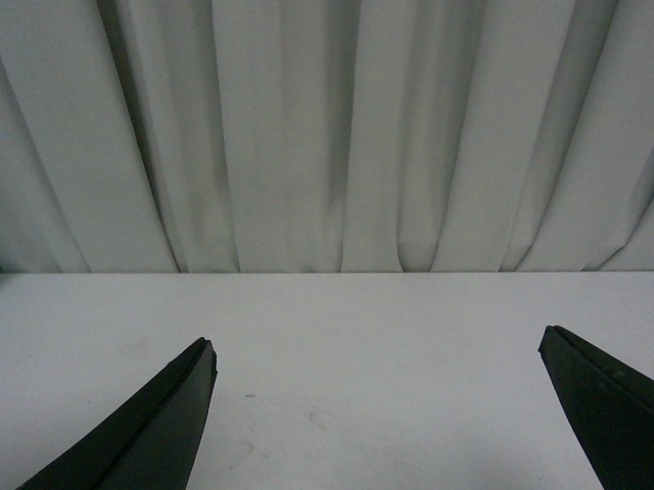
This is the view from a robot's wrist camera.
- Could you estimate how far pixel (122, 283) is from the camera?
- Approximately 57.5 cm.
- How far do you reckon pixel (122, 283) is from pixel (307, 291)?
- Approximately 26.5 cm.
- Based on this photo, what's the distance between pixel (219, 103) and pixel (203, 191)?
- Approximately 11.5 cm.
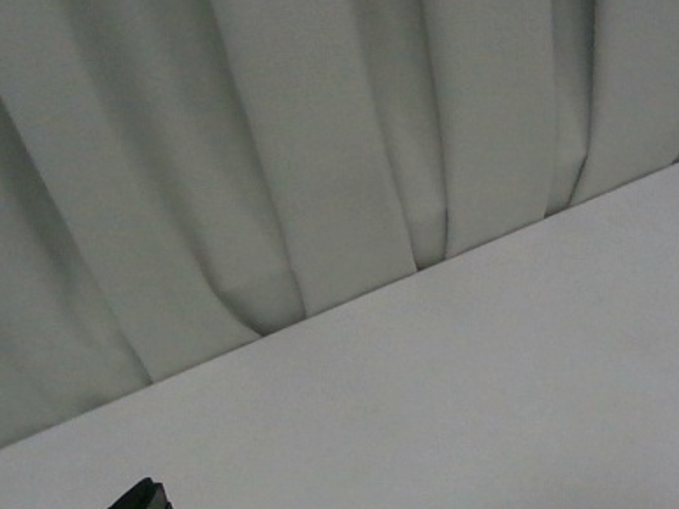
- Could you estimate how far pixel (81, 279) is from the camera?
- Approximately 47.2 cm.
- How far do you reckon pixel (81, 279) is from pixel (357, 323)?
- Approximately 20.1 cm.
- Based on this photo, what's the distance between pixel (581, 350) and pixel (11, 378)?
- Approximately 39.1 cm.
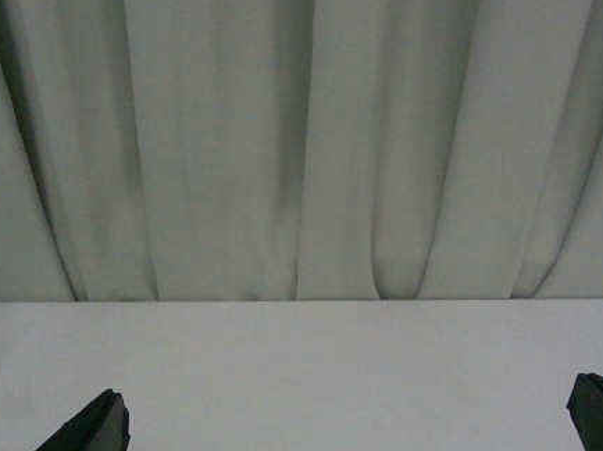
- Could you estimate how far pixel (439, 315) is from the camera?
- Approximately 56.6 cm.
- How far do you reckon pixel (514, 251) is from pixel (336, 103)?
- Approximately 23.4 cm.
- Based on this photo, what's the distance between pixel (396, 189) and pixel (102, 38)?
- Approximately 27.9 cm.
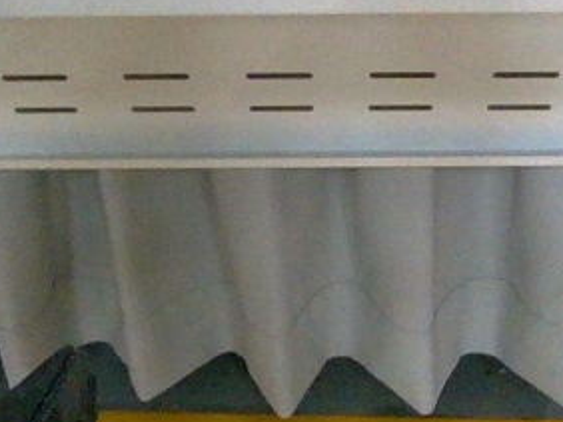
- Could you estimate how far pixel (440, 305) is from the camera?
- Approximately 79.7 cm.
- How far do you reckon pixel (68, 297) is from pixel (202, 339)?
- Approximately 14.6 cm.
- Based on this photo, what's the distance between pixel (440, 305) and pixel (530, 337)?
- Approximately 9.3 cm.
